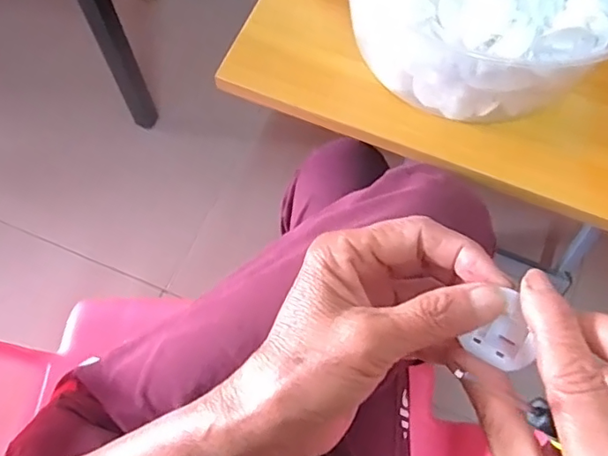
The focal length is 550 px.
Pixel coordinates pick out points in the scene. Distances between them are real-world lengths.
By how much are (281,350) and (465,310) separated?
0.234 feet

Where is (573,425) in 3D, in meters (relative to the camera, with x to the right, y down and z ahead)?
(0.088, 0.065, 0.181)

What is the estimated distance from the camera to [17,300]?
3.975 ft

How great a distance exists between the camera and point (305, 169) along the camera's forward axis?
0.486 metres

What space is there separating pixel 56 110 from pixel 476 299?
1288 millimetres

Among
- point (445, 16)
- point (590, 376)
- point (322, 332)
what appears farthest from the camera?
point (445, 16)

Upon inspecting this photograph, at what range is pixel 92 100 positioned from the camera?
4.314 ft

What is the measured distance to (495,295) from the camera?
0.212 meters

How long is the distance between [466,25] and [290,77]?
0.159 metres

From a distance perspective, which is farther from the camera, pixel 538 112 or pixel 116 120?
pixel 116 120

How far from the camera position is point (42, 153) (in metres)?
1.277

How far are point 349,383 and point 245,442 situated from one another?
0.049 m

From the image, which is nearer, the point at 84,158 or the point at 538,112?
the point at 538,112

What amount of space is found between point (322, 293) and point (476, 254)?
63 millimetres

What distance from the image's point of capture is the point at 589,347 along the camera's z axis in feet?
0.635

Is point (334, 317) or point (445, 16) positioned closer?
point (334, 317)

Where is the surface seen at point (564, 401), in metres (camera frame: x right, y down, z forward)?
(0.086, 0.058, 0.184)

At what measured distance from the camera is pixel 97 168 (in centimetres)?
134.5

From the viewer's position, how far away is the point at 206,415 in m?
0.221

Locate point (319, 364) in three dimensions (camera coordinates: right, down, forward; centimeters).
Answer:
(0.6, 5.0, 20.3)

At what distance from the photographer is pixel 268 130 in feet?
3.066

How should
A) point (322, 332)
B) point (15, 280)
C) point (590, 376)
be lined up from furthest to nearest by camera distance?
point (15, 280), point (322, 332), point (590, 376)

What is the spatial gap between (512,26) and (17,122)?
3.886 ft
